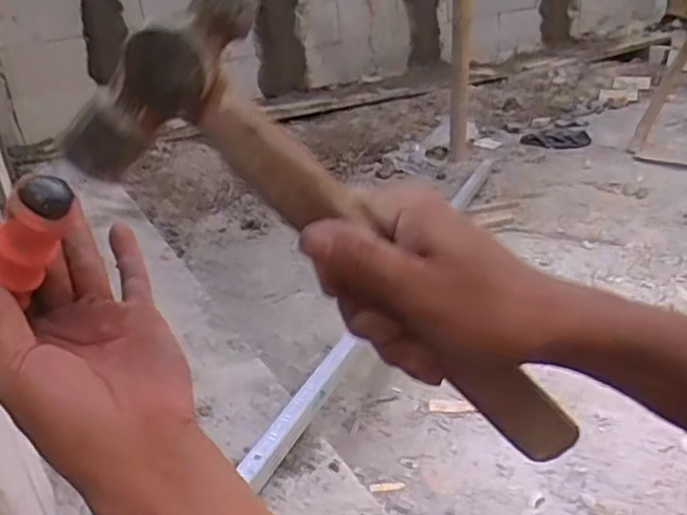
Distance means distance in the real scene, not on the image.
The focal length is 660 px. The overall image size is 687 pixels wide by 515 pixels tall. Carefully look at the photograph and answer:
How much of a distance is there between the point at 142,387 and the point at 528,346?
0.185m

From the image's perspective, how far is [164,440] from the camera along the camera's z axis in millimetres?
306

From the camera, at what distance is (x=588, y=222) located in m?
1.798

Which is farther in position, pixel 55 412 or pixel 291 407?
pixel 291 407

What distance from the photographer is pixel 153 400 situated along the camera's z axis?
0.314m

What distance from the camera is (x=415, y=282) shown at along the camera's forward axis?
29.5 centimetres

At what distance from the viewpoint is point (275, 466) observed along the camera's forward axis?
97.7cm

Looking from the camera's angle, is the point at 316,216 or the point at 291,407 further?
the point at 291,407

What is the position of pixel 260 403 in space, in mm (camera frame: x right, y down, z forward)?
(-146, 257, 1166)

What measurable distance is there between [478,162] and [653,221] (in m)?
0.667

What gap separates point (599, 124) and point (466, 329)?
2.594 m

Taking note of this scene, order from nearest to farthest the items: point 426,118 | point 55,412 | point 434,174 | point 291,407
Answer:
point 55,412 < point 291,407 < point 434,174 < point 426,118

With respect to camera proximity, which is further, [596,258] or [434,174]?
[434,174]

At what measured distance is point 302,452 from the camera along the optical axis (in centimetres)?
104.5

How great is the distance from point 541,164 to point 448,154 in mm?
333

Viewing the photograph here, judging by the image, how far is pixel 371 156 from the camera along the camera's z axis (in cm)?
260.3

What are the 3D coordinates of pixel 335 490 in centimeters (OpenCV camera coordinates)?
(-1.2, 34.3, 97.7)

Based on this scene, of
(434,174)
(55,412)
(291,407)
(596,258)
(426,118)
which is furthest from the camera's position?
(426,118)

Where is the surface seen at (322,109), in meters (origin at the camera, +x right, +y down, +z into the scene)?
(-0.093, -0.639, 2.869)

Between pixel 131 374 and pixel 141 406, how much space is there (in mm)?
23

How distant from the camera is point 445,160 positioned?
7.714ft

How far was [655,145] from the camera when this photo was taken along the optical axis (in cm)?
230.1

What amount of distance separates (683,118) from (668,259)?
108.7 cm
